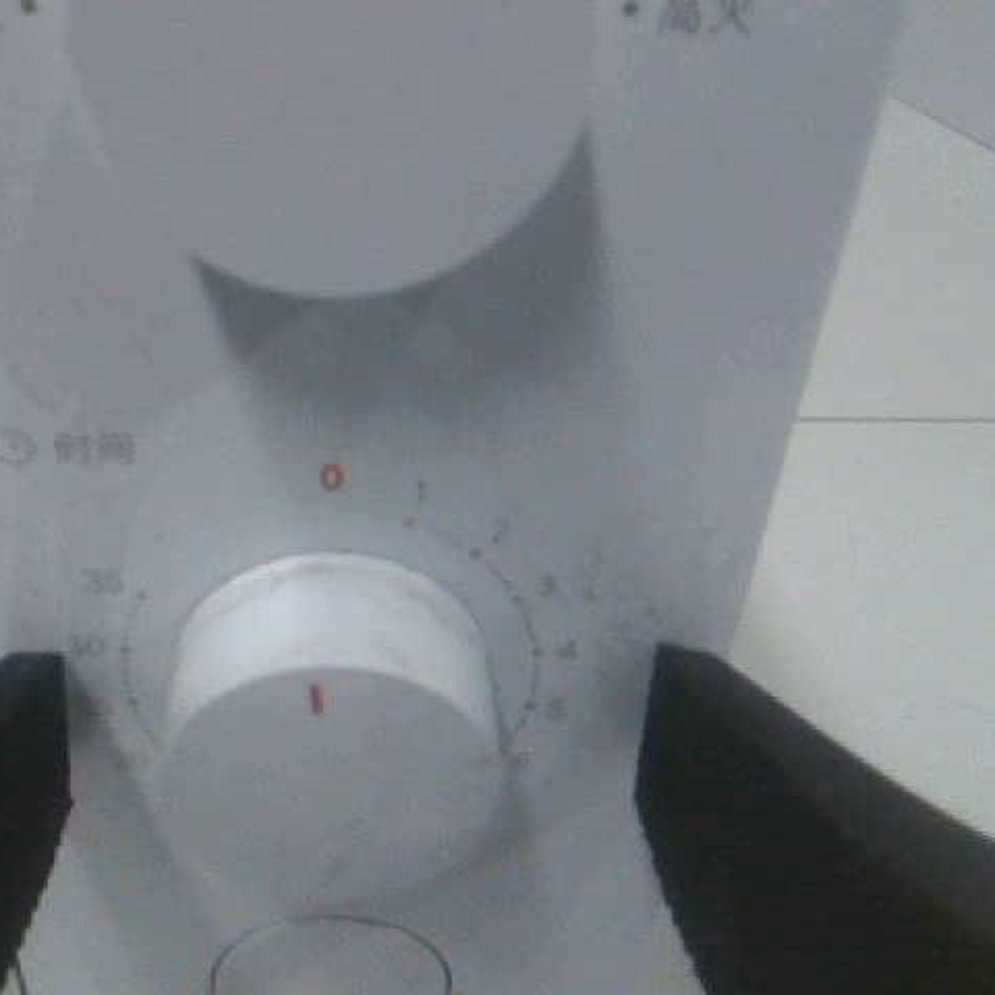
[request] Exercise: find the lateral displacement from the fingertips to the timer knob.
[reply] 0.3 cm left
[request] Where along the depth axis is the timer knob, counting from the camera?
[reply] 10.8 cm
